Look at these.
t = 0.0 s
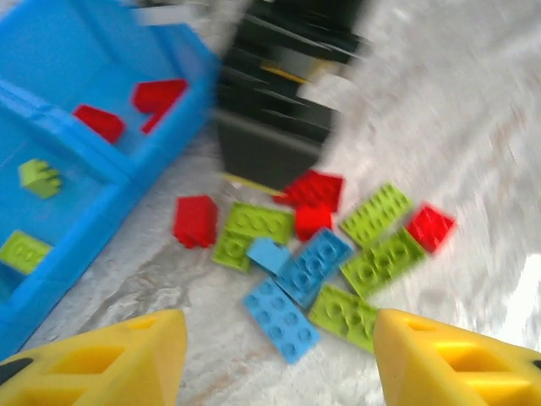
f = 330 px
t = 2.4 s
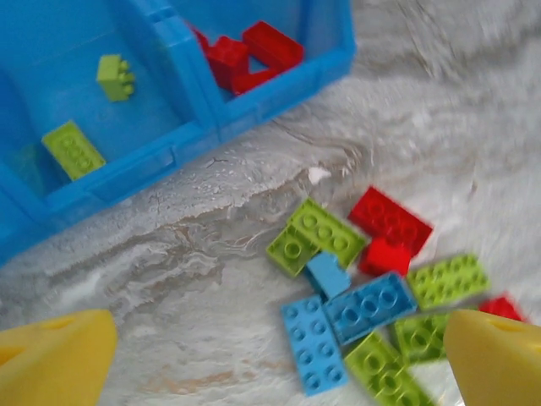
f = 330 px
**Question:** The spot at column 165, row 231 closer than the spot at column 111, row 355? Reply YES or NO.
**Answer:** NO

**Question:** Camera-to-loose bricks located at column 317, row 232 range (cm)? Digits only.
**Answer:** 28.3

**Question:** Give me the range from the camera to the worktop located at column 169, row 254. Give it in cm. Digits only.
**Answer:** 28.3

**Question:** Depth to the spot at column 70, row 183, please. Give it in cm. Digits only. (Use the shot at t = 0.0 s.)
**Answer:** 38.3

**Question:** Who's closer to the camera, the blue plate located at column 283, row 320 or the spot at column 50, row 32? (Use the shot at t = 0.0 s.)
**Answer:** blue plate located at column 283, row 320

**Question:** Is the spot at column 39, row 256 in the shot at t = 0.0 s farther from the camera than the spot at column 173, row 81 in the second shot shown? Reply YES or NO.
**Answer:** YES

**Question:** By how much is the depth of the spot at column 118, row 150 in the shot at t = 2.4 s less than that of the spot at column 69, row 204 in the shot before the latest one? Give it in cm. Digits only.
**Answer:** 4.8

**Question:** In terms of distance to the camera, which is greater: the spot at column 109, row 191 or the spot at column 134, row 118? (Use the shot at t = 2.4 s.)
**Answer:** spot at column 134, row 118

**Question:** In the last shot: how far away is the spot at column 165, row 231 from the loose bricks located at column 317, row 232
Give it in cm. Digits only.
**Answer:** 13.2

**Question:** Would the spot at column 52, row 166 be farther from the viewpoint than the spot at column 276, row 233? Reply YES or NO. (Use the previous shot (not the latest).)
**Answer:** YES

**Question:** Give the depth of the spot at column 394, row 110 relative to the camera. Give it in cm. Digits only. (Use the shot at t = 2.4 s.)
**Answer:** 35.3

